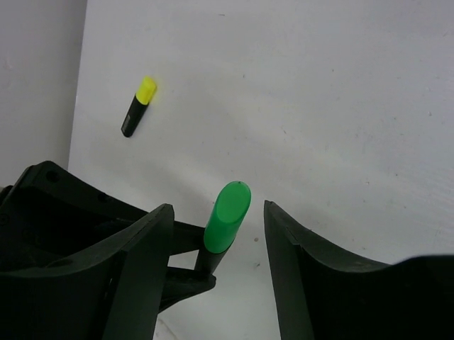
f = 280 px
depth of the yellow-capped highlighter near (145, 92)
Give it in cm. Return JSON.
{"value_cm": 39.6}
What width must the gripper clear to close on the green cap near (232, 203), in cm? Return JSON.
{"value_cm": 1.4}
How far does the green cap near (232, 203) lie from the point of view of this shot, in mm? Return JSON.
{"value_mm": 130}
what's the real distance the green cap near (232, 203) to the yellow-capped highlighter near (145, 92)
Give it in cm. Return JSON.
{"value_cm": 31.9}
